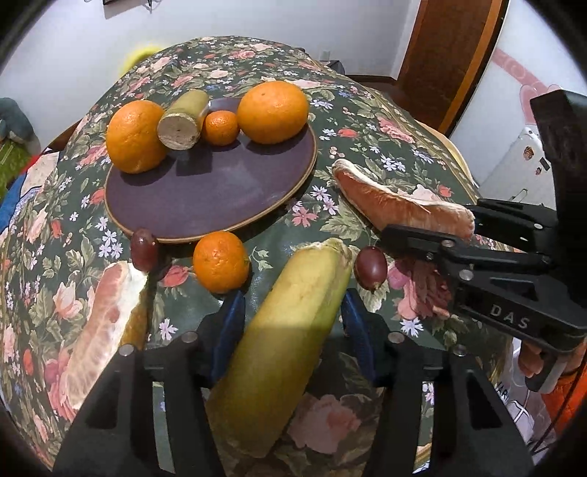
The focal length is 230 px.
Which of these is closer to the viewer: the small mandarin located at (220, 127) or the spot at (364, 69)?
the small mandarin located at (220, 127)
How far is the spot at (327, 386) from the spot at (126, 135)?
21.3 centimeters
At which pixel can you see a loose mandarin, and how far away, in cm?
(221, 261), 10.7 centimeters
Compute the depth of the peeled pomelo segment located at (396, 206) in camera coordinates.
12.7 centimeters
